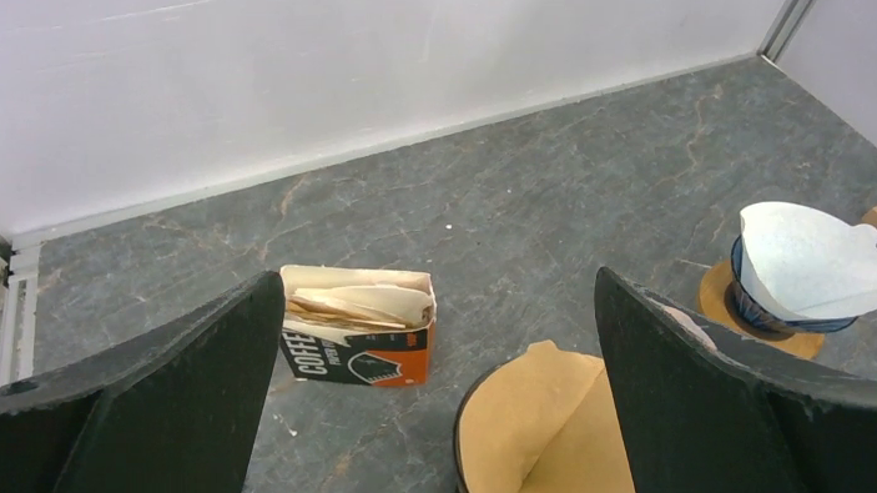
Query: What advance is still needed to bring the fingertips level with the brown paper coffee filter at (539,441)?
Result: 3.1 centimeters
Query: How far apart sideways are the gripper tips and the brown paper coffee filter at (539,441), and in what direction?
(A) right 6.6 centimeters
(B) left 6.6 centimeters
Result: A
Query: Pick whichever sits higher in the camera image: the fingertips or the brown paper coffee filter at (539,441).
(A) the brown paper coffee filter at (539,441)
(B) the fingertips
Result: B
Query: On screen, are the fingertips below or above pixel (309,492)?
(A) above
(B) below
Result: A
